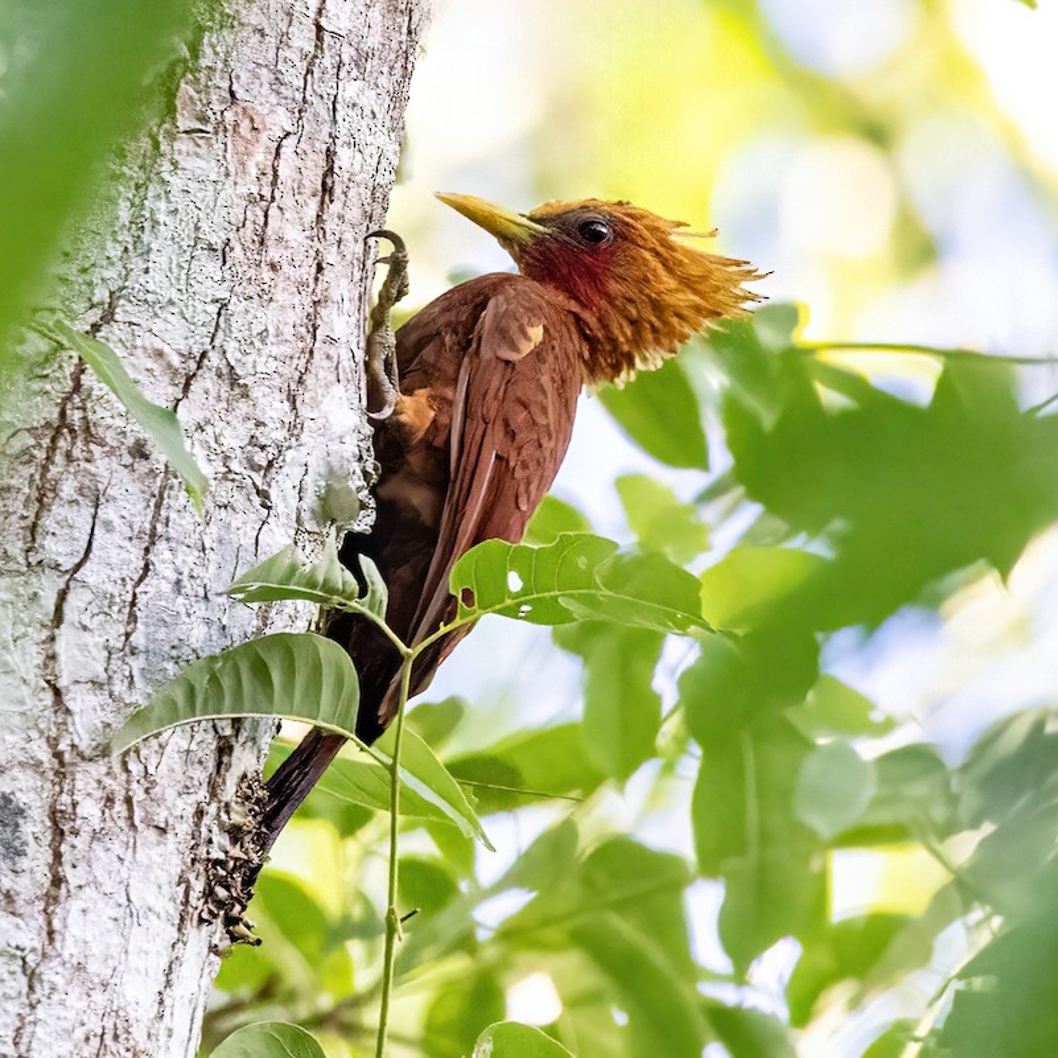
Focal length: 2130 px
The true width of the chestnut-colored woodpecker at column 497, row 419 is 7.0 cm.
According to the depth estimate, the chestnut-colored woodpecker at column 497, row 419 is 63.9 cm from the camera.
